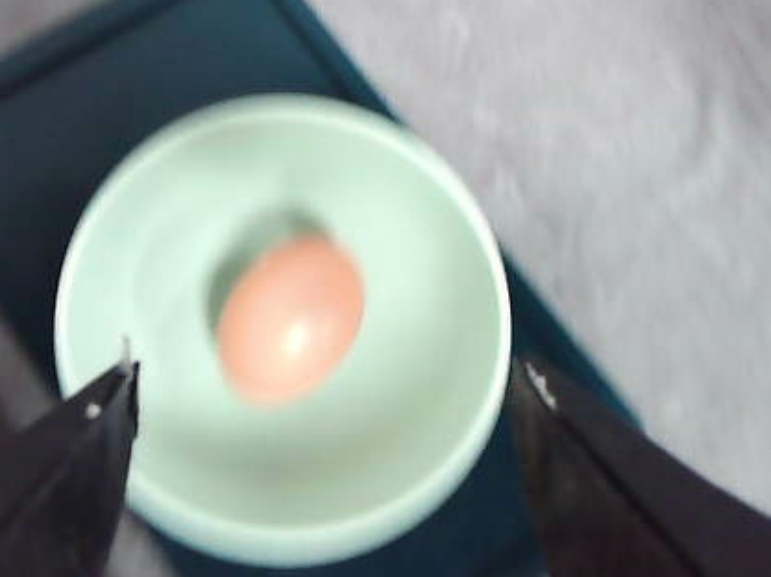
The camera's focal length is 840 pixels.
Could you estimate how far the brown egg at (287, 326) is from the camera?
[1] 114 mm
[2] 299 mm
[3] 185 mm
2
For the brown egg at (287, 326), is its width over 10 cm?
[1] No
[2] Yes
1
